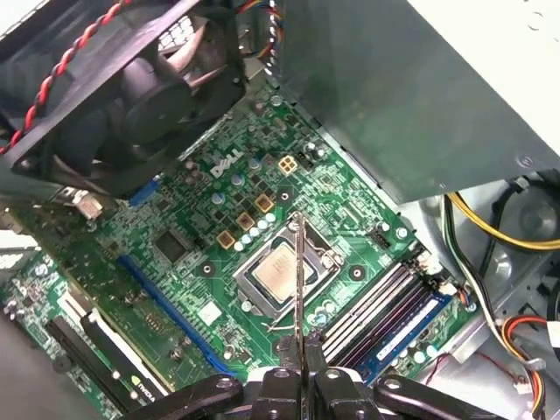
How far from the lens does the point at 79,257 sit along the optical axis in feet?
0.625

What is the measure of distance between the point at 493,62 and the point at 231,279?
0.636ft

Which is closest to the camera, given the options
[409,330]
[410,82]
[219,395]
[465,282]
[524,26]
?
[219,395]

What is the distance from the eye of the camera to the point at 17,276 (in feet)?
0.790

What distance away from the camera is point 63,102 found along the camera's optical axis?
104 mm

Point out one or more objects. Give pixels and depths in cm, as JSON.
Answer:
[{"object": "black fan", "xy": [150, 96], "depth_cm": 13.6}, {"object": "processor socket", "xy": [281, 271], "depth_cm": 24.0}, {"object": "grey power supply", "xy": [421, 87], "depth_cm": 14.0}, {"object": "ram", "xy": [402, 329], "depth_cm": 23.2}]

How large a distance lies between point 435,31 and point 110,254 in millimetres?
218

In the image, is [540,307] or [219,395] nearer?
[219,395]

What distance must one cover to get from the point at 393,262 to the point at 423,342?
0.060 meters

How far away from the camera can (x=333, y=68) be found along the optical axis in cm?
18.6

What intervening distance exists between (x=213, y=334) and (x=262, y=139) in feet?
0.470

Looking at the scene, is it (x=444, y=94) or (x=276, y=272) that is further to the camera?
(x=276, y=272)

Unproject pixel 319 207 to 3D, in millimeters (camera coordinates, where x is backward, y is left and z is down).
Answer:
(-250, -29, -5)

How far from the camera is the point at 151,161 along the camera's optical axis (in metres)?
0.191

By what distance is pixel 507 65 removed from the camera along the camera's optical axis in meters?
0.112

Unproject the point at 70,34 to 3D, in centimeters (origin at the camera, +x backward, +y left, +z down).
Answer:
(-10.5, 6.4, -5.6)

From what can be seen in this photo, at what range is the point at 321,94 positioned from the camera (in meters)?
0.223

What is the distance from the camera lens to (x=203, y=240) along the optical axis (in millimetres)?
240
